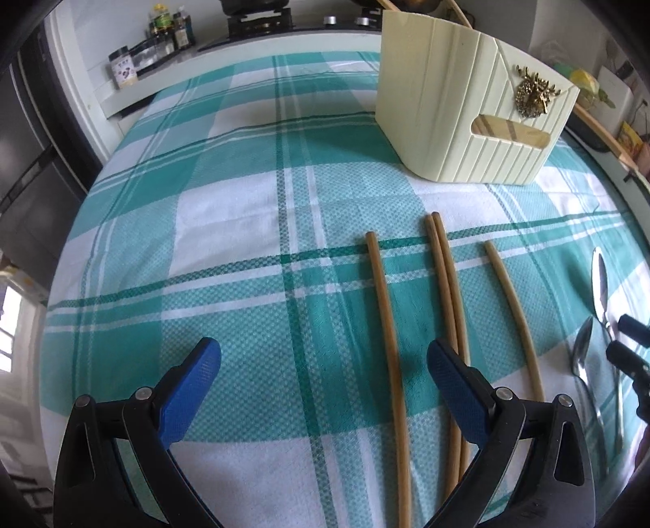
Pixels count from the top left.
the spot at pixel 213,445 depth from viewpoint = 9 cm.
the spot at pixel 425,116 depth estimate = 14 cm.
green-white checked cloth in frame = Yep.
